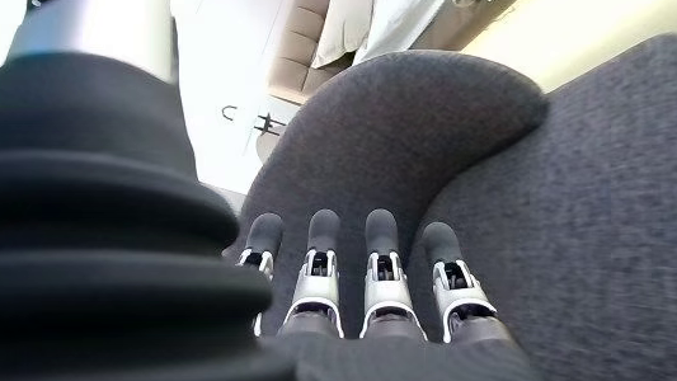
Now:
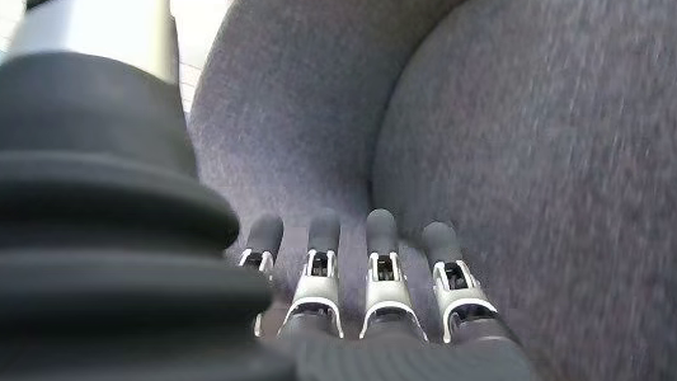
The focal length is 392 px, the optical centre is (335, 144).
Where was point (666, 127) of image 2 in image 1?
[669, 364]
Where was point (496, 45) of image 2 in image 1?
[497, 227]
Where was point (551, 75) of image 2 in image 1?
[552, 277]
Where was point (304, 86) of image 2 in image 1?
hidden
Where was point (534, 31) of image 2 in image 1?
[528, 222]
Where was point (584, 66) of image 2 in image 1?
[580, 275]
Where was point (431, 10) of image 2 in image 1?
[435, 177]
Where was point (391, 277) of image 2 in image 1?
on the gripper
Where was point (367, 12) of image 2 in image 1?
[376, 179]
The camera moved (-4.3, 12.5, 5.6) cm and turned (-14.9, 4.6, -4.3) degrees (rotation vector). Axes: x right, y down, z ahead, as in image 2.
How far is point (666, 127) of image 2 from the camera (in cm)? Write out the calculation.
Same point in image 1: (669, 364)
Lens distortion: too large to triangulate
Depth ~ 35.1 cm
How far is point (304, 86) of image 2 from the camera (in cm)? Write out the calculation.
Same point in image 1: hidden, so can't triangulate
Depth ~ 82.9 cm
